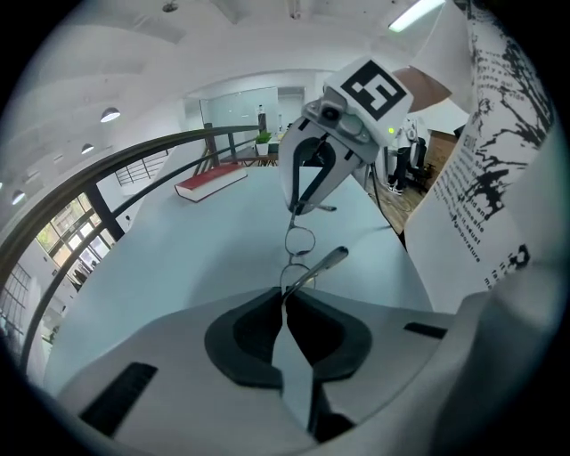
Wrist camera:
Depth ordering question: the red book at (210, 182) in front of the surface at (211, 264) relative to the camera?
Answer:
no
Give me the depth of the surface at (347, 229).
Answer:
Close to 0.297 m.
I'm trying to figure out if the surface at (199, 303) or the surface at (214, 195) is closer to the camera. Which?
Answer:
The surface at (199, 303).
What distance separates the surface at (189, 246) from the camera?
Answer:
I'd say 0.268 m.
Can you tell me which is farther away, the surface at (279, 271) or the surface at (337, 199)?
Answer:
The surface at (337, 199) is the farther one.
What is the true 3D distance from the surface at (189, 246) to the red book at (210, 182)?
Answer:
Around 0.294 m, point to point.
